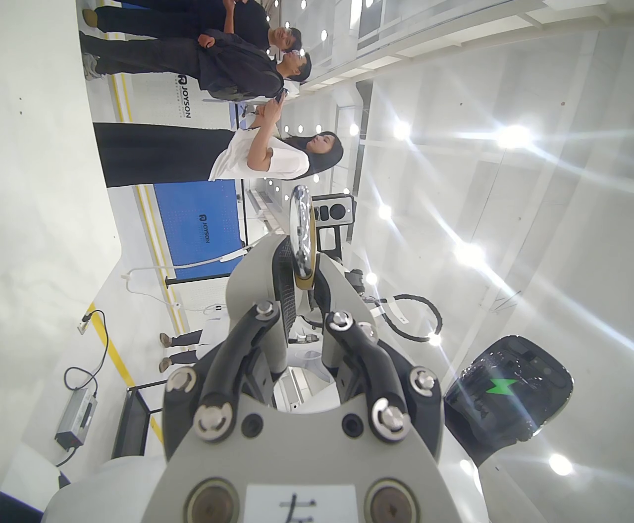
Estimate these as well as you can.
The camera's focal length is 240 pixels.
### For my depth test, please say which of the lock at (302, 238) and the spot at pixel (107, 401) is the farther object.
The spot at pixel (107, 401)

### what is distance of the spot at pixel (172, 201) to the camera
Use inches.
Approx. 111.3 inches

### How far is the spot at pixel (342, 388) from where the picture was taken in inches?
Approx. 3.5 inches

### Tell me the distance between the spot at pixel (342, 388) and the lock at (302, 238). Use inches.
Approx. 2.5 inches

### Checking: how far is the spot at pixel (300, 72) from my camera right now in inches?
Approx. 68.1 inches

